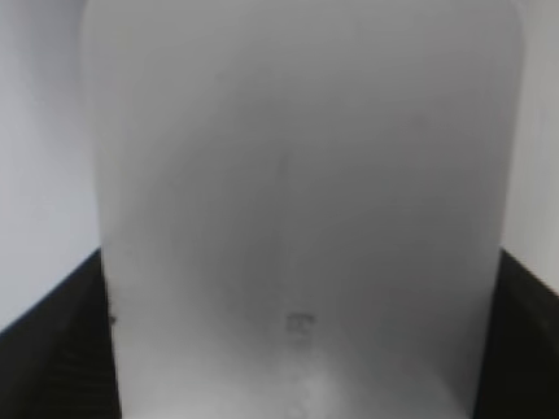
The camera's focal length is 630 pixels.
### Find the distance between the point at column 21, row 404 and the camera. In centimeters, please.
approx. 7.5 cm

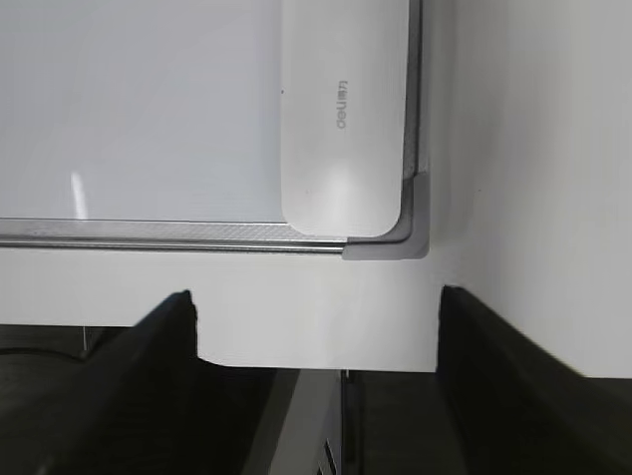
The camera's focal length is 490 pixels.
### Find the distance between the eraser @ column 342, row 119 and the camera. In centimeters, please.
approx. 25.1 cm

